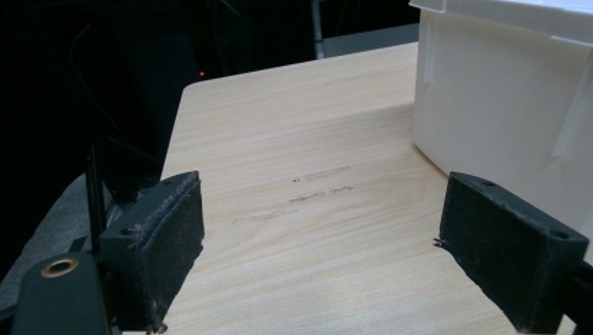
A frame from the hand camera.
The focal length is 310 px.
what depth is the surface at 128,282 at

That's 6.6 cm.

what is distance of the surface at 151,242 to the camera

Estimated at 6.8 cm.

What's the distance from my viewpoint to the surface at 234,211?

Approximately 25.5 cm.

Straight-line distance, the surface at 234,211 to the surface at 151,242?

approx 18.8 cm

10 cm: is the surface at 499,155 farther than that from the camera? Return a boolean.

True

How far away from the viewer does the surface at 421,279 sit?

It's about 18.5 cm away.

